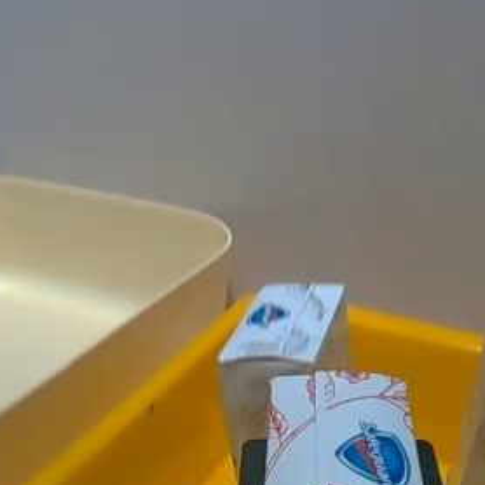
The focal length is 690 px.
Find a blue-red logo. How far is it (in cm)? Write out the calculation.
Location: (372, 450)
Edges: (351, 439), (409, 474)
Size in the image = √((409 − 351)² + (474 − 439)²) = 68 px
True size ≈ 1.5 cm
Depth = focal length × true size ÷ size in the image = 690 × 1.5 ÷ 68 = 15.2 cm
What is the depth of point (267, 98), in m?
0.372
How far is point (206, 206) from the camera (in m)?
0.421
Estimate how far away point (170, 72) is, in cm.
39.0
